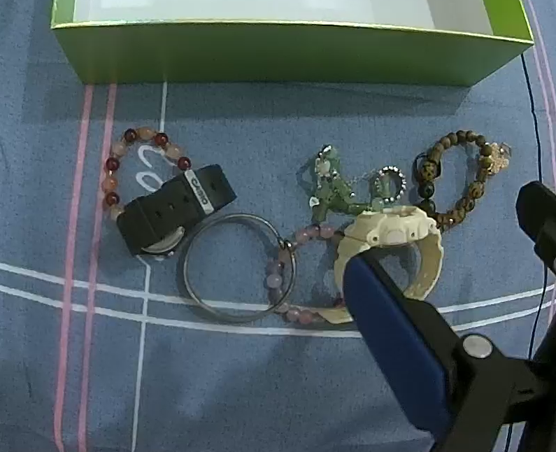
From where the picture was taken, the cream watch at pixel <398, 238> is about 22.3 centimetres away.
The spot at <31, 311> is at a depth of 21.5 centimetres.
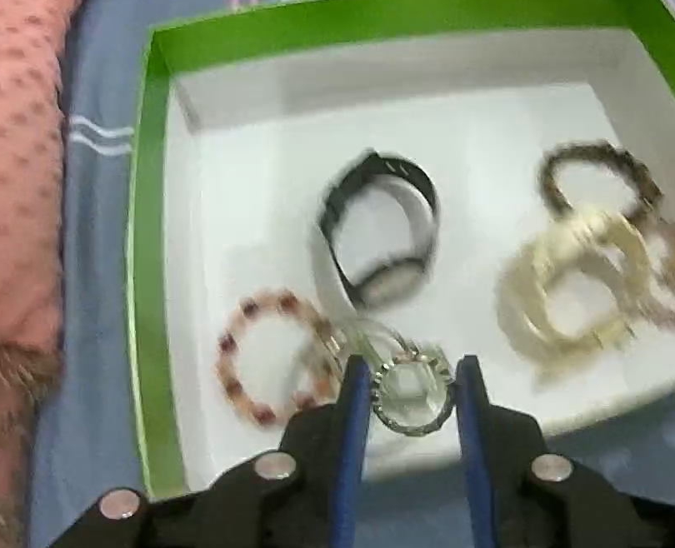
From where the picture was taken, the spot at <312, 336> is about 23.4 centimetres away.
The spot at <507, 365> is at a depth of 22.3 centimetres.
